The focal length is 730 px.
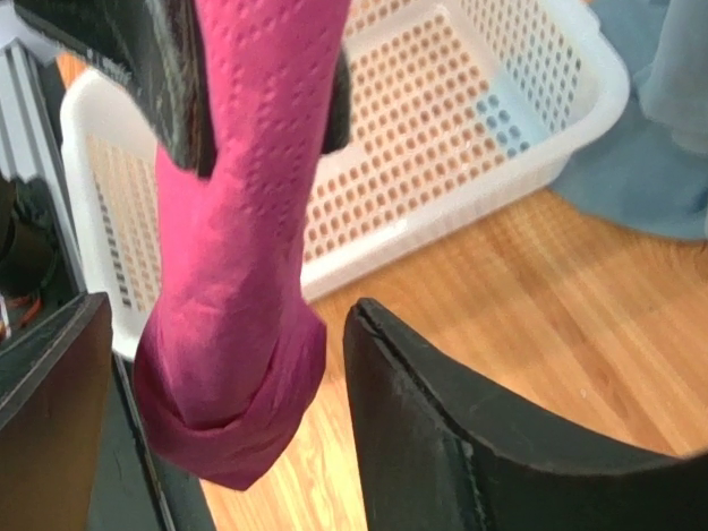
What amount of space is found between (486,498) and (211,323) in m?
0.047

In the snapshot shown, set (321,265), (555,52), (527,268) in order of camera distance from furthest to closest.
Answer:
(527,268) > (555,52) > (321,265)

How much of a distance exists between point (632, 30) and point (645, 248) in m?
0.144

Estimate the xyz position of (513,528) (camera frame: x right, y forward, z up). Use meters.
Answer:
(0.013, 0.065, -0.022)

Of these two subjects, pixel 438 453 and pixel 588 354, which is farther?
pixel 588 354

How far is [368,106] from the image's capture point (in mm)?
588

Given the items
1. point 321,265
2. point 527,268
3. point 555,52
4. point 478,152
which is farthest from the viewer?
point 478,152

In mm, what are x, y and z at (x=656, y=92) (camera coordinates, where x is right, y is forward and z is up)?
(152, 400, 90)

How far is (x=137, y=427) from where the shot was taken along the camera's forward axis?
1.800ft

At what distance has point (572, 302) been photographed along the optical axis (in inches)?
19.31

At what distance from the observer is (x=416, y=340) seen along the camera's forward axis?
121mm

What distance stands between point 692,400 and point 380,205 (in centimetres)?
23.1

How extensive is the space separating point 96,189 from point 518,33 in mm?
321

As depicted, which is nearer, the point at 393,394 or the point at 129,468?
the point at 393,394

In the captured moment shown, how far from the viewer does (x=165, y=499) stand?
20.43 inches

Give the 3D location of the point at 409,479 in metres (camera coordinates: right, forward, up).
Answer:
(0.007, 0.100, -0.028)

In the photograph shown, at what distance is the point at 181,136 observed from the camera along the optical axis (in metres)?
0.089

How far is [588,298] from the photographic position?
48.9 cm

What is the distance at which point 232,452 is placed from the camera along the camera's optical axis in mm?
128

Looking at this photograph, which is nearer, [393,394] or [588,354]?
[393,394]

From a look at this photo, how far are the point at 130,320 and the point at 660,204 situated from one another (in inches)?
13.47

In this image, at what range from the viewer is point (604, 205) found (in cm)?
49.5

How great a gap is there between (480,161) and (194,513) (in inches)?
12.66
